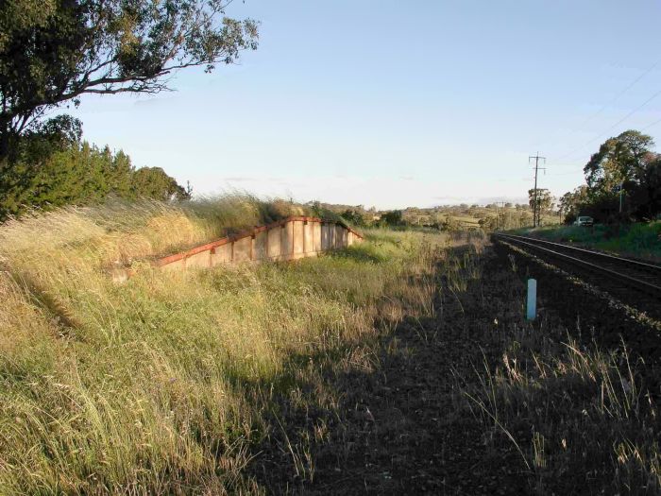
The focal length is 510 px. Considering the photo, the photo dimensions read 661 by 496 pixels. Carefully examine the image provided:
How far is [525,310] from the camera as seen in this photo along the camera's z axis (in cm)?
964

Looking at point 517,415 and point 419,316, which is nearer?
point 517,415

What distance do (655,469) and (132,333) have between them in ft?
17.9

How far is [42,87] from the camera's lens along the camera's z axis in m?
14.6

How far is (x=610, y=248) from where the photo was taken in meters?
31.8

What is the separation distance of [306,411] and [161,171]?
172ft

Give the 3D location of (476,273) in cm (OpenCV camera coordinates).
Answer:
(464, 81, 1617)

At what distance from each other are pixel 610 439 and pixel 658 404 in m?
0.92

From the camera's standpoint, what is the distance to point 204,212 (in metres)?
14.2

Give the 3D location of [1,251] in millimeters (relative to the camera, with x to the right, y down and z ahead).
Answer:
(-5829, 67, 9008)

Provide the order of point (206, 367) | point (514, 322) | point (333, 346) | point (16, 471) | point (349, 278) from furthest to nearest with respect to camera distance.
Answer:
point (349, 278), point (514, 322), point (333, 346), point (206, 367), point (16, 471)

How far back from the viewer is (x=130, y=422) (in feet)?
13.9

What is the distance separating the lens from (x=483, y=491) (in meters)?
3.57

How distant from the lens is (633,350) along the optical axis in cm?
666

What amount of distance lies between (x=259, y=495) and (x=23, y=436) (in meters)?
2.01

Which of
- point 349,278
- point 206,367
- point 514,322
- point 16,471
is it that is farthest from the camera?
point 349,278

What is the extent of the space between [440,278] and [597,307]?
5212mm

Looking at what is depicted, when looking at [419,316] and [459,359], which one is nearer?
[459,359]

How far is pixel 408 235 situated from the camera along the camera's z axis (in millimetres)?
34312

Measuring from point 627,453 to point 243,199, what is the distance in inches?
544

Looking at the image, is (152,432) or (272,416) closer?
(152,432)

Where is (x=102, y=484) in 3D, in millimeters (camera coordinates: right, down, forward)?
(-1596, 1652, 3559)

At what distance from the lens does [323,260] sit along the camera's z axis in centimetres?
1808
